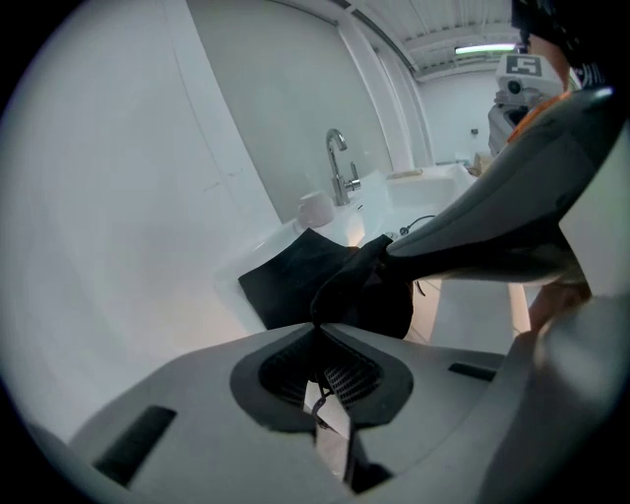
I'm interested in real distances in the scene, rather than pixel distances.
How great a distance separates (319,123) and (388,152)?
1.086 metres

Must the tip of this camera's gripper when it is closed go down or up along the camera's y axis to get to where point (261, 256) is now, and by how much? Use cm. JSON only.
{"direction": "up", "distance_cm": 4.0}

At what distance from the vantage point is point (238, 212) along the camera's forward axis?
1.168 ft

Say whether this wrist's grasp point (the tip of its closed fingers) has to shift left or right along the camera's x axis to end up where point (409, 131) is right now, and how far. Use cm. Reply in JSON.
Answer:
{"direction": "right", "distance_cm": 143.7}

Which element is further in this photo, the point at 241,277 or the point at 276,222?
the point at 276,222

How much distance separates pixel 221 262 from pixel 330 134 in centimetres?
47.3

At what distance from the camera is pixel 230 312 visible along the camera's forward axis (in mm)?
312

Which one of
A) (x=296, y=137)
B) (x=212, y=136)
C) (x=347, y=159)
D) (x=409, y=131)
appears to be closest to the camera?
(x=212, y=136)

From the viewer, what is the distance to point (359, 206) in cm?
52.8

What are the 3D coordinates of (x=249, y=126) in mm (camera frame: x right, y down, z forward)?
(-251, -478, 440)

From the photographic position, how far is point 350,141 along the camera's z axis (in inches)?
33.31

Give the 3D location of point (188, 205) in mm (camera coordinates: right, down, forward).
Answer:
(-295, -108, 276)

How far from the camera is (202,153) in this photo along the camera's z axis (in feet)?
0.884

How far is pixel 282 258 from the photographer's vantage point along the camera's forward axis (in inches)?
14.17

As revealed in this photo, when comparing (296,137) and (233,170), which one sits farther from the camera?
(296,137)

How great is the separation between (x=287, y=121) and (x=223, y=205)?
524 millimetres

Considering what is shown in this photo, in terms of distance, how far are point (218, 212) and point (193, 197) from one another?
0.069 meters

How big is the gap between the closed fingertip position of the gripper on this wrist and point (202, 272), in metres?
0.352

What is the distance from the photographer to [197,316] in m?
0.307

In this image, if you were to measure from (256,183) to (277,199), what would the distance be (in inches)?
7.17

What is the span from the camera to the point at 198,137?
25.2cm

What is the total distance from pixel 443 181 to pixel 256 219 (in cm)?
74.6

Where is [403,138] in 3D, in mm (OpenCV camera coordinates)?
(897, -1160, 1172)

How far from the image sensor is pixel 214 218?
319mm

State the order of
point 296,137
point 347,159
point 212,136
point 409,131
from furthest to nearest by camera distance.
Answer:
1. point 409,131
2. point 347,159
3. point 296,137
4. point 212,136

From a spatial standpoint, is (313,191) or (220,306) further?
(313,191)

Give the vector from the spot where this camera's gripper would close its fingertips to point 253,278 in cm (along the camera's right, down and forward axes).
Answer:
(-15.0, 0.8, 21.2)
